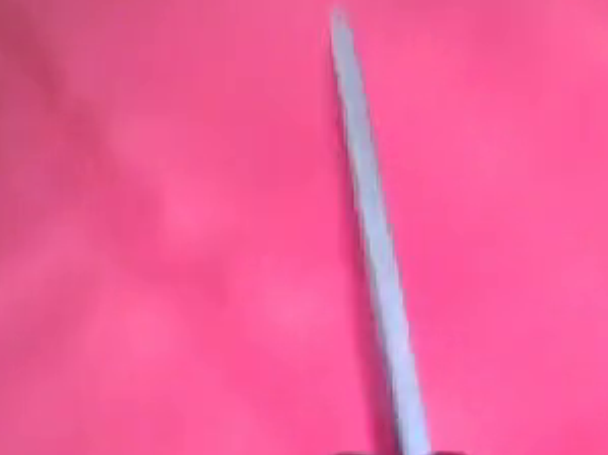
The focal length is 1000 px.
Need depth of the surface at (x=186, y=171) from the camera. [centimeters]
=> 24.9 centimeters from the camera.
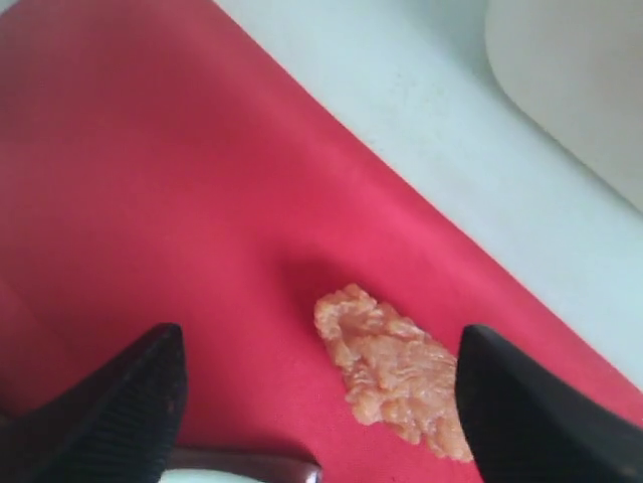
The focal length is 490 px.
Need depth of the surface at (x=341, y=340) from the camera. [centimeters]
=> 16.8 centimeters from the camera.
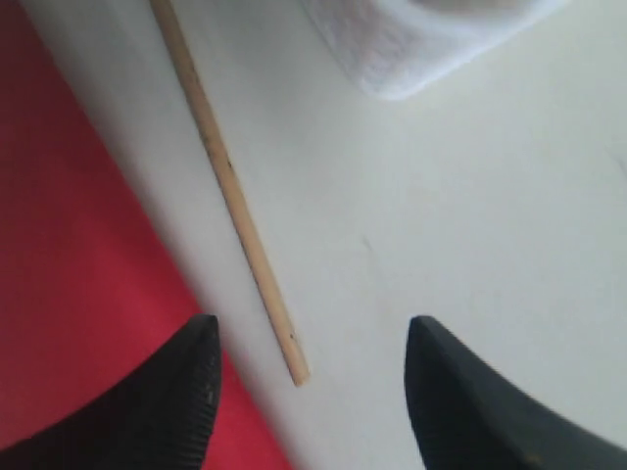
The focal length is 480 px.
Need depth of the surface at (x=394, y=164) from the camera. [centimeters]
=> 16.9 centimeters from the camera.
